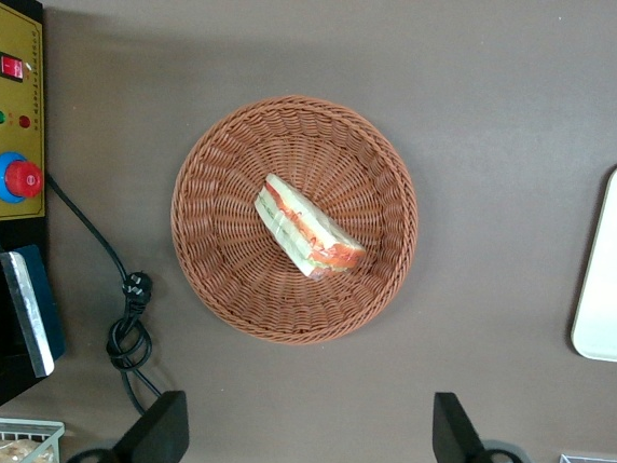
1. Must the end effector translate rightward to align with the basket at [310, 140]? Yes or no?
no
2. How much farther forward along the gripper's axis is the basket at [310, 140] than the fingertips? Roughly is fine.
15 in
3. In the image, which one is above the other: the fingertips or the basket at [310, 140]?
the basket at [310, 140]
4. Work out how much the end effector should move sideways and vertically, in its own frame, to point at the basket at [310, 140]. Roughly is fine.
1 in to the left and 6 in up
